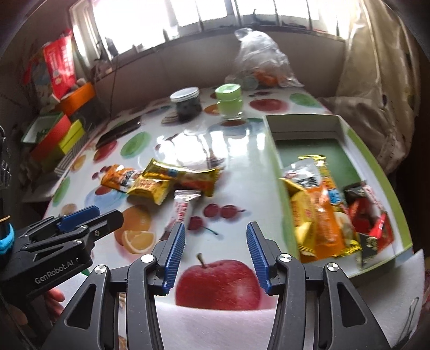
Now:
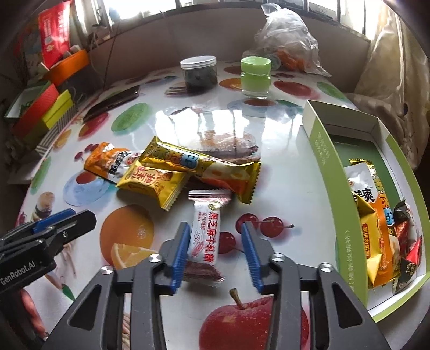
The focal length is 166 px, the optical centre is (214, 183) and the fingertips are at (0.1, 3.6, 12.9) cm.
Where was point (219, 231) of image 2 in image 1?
[189, 215]
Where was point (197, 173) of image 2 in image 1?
[178, 179]
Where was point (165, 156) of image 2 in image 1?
[158, 171]
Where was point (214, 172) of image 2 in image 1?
[187, 178]
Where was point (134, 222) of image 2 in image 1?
[138, 215]
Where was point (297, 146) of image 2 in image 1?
[258, 153]
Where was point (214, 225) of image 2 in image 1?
[184, 210]
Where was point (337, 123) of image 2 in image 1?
[295, 129]
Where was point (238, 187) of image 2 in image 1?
[203, 186]
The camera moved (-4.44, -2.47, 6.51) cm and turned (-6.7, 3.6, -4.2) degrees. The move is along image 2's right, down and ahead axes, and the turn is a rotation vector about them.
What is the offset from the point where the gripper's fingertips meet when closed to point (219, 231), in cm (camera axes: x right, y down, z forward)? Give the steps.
Same point in image 1: (189, 215)
Lens distortion: small
With the camera's turn undone = (189, 215) rotated by (6.7, -3.6, 4.2) degrees = (177, 193)
Disparity in x = 177 - 219 = -42 px
Pixels from centre = 177 - 214 = -37 px
Depth = (focal length * move right - pixels from centre * move ahead) / disparity = (166 * (-4.44) - (-37) * 6.51) / (-42) = (-737.04 - (-240.87)) / (-42) = -496.17 / (-42) = 11.8 cm
Right of the camera = (x - centre x) * depth / focal length = (219 - 214) * 11.8 / 166 = 0.4 cm
Down from the camera = (y - centre y) * depth / focal length = (231 - 183) * 11.8 / 166 = 3.4 cm
Offset = (right, down, depth) - fingertips = (0.4, 3.4, 11.8) - (0.1, 3.6, 12.9) = (0.3, -0.2, -1.1) cm
Would the fingertips close on that exact spot? yes
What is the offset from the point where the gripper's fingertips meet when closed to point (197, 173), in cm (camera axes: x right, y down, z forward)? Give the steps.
Same point in image 1: (178, 179)
Lens distortion: small
With the camera's turn undone = (178, 179) rotated by (6.7, -3.6, 4.2) degrees = (168, 156)
Disparity in x = 168 - 197 = -29 px
Pixels from centre = 168 - 214 = -46 px
Depth = (focal length * move right - pixels from centre * move ahead) / disparity = (166 * (-4.44) - (-46) * 6.51) / (-29) = (-737.04 - (-299.46)) / (-29) = -437.58 / (-29) = 15.1 cm
Right of the camera = (x - centre x) * depth / focal length = (197 - 214) * 15.1 / 166 = -1.5 cm
Down from the camera = (y - centre y) * depth / focal length = (173 - 183) * 15.1 / 166 = -0.9 cm
Offset = (right, down, depth) - fingertips = (-1.5, -0.9, 15.1) - (0.1, 3.6, 12.9) = (-1.6, -4.5, 2.2) cm
Would the fingertips close on that exact spot? no
